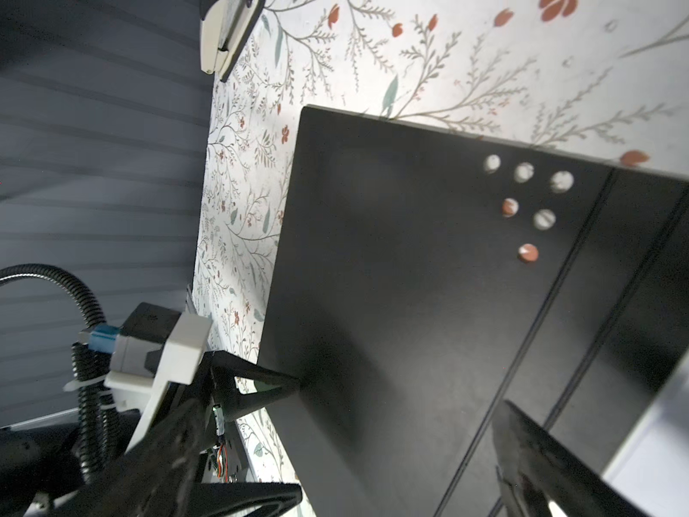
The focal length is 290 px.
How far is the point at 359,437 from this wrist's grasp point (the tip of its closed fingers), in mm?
138

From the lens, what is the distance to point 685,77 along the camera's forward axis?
0.089 m

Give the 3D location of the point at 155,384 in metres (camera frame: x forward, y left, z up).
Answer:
(0.178, 0.113, -0.071)

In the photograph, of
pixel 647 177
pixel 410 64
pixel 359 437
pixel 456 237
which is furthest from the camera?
pixel 359 437

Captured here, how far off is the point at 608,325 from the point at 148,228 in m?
0.672

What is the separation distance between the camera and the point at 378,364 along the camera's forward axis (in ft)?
0.643

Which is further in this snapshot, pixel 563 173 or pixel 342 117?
pixel 342 117

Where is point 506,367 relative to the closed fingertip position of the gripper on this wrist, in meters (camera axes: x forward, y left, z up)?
(0.036, -0.073, 0.002)

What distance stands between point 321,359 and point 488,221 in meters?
0.171

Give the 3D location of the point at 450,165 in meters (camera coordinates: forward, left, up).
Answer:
(0.151, -0.056, 0.046)

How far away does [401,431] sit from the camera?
0.593ft

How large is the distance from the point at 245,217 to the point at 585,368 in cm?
36.4

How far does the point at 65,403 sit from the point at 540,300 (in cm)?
89.1

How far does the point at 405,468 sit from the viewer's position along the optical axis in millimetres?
179

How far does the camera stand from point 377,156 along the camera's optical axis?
19.2 cm

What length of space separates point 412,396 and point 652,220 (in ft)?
0.439

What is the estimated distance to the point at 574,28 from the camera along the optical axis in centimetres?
11.1

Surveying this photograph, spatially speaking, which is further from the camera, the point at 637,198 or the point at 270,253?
the point at 270,253

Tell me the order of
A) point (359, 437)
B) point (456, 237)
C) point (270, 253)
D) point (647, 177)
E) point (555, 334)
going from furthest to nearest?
point (270, 253) > point (359, 437) > point (456, 237) > point (555, 334) > point (647, 177)

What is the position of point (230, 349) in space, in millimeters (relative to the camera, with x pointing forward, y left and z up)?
(437, 169, -125)

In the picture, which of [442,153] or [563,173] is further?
[442,153]

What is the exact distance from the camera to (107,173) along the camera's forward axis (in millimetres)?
498

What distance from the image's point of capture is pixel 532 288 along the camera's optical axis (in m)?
0.123

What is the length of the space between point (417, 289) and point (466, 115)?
0.091 metres

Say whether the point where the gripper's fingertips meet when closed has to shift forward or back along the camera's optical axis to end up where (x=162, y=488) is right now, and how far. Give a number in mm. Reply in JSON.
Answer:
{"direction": "back", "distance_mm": 17}

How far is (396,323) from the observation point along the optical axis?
0.598ft

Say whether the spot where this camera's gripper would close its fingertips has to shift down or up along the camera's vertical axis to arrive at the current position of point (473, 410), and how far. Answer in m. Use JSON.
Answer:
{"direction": "down", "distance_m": 0.023}
